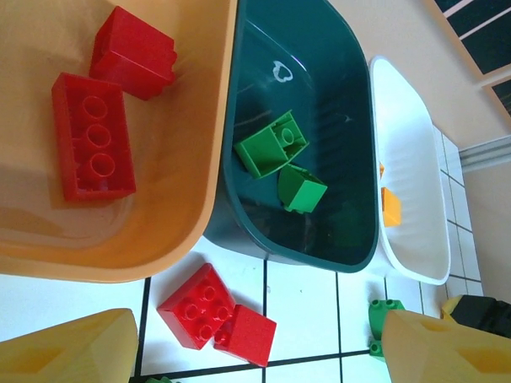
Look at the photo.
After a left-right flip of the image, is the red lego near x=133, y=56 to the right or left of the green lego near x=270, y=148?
Right
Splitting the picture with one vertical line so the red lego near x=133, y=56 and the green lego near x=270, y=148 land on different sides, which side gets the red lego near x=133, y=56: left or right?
Left
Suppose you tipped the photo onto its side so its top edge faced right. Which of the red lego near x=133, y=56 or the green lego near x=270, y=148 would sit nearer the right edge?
The red lego
